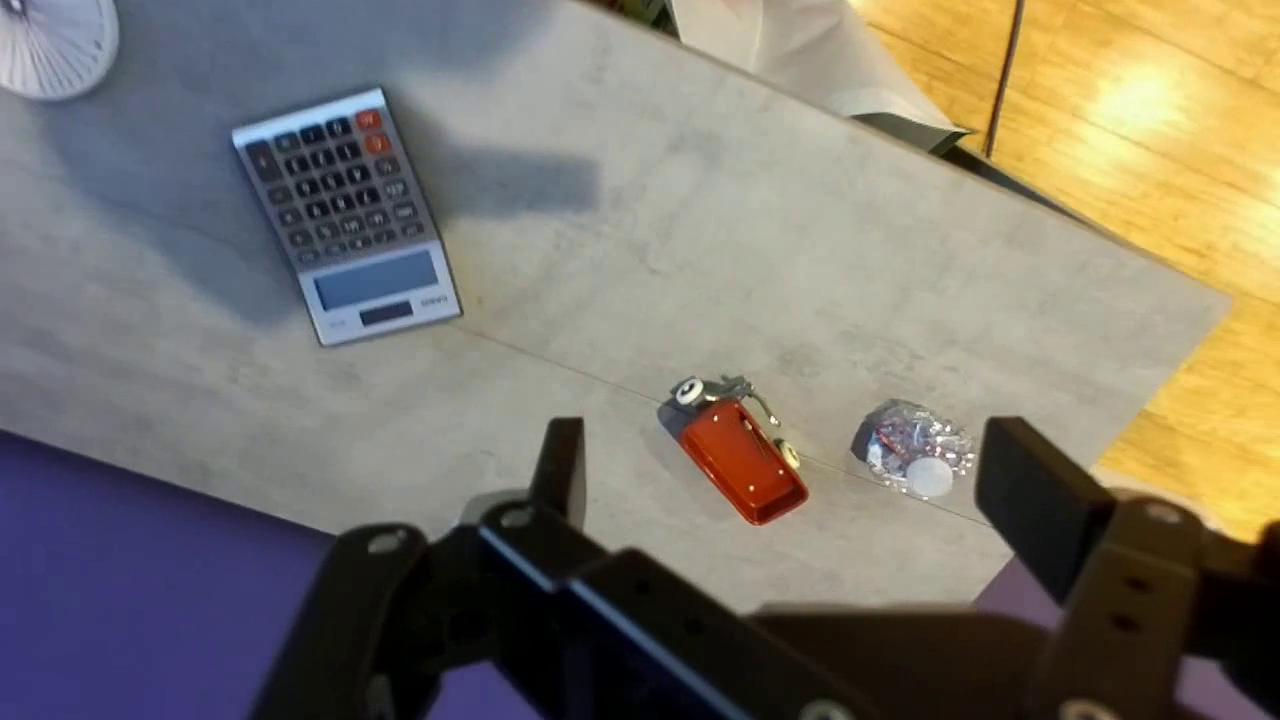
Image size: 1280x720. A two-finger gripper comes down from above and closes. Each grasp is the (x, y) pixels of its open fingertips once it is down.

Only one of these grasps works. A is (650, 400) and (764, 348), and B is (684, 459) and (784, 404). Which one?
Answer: B

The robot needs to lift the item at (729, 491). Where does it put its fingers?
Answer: [[685, 461], [797, 418]]

